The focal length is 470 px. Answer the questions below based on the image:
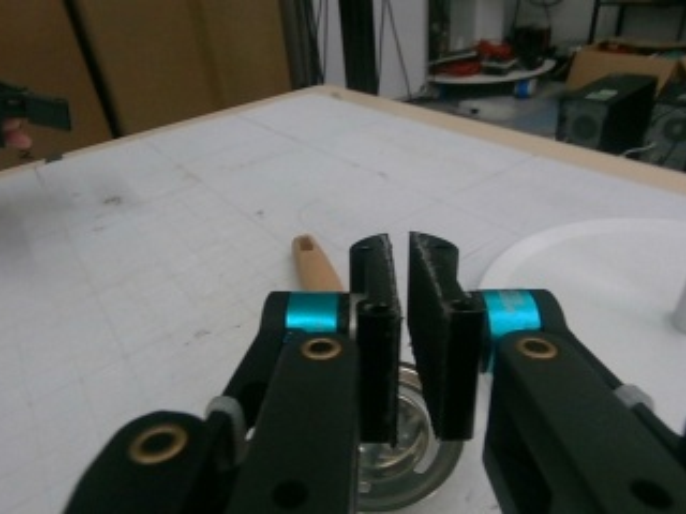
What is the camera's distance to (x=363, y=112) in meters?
0.597

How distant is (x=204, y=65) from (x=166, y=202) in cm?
156.8

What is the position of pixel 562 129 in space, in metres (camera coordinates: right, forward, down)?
(0.746, 1.560, -0.433)

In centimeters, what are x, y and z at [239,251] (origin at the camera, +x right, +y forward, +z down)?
(-7.4, 33.6, -0.4)

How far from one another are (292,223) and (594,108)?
1444mm

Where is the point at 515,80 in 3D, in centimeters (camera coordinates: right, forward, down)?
(96.2, 256.7, -98.5)

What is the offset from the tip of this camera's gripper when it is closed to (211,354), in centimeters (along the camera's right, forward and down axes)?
(-8.1, 13.7, 4.6)

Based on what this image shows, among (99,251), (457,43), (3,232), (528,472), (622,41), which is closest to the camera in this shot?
(528,472)

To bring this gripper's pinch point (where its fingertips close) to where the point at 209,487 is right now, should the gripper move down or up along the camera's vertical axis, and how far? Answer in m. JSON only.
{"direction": "down", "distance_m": 0.019}

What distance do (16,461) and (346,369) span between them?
0.218 m

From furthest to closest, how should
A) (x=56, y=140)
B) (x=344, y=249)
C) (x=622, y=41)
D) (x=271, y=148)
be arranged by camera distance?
(x=622, y=41) → (x=56, y=140) → (x=271, y=148) → (x=344, y=249)

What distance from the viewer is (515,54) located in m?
2.687

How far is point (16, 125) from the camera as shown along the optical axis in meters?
0.369

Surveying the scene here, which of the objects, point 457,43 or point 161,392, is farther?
point 457,43

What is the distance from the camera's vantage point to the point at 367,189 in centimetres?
39.9

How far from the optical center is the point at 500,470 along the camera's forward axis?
0.222 feet

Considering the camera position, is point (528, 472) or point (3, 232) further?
point (3, 232)

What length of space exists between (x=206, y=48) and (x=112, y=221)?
1598 millimetres

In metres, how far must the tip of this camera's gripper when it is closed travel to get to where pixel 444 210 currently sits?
0.251

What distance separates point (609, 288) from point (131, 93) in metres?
1.800

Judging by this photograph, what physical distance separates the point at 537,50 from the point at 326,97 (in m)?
2.585

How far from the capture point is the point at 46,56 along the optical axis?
1.547 meters

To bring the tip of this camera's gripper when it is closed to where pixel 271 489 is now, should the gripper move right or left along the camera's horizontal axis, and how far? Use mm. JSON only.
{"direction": "left", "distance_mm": 18}

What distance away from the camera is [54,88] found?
62.63 inches

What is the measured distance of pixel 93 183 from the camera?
1.597 ft

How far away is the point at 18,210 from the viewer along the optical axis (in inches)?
17.56

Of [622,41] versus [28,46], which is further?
[622,41]
